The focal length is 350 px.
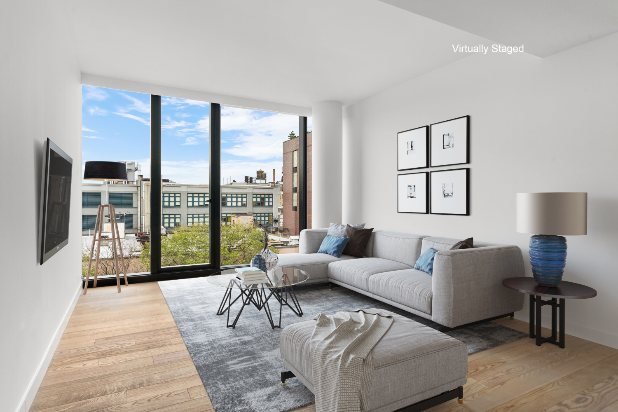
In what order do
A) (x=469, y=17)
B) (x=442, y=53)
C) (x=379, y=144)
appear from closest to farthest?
(x=469, y=17) < (x=442, y=53) < (x=379, y=144)

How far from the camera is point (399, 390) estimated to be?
1.75 metres

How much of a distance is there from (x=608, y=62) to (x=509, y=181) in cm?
122

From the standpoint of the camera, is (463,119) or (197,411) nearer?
(197,411)

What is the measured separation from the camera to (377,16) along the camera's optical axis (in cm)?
318

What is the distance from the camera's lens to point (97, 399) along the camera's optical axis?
205 cm

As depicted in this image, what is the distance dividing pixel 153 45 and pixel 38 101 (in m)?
1.74

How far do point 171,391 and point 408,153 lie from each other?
3846 millimetres

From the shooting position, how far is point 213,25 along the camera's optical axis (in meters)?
3.35

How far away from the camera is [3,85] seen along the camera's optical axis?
1670mm

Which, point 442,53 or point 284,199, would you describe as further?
point 284,199

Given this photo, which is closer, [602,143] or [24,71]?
[24,71]

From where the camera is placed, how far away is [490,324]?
327 centimetres

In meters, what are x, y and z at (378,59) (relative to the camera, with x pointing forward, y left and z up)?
(4.09, -0.82, 1.72)

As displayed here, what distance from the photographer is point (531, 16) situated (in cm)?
252

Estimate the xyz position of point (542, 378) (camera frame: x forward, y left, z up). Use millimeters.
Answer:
(2275, -1526, -1125)

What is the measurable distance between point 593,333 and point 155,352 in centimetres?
358

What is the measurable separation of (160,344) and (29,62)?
2201mm

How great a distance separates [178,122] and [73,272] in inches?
99.6

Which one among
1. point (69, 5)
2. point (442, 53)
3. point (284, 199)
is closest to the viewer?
point (69, 5)

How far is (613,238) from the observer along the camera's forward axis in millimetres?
2789

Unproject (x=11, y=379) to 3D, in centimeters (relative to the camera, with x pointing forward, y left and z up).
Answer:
(173, 147, -86)

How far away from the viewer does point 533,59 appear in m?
3.33
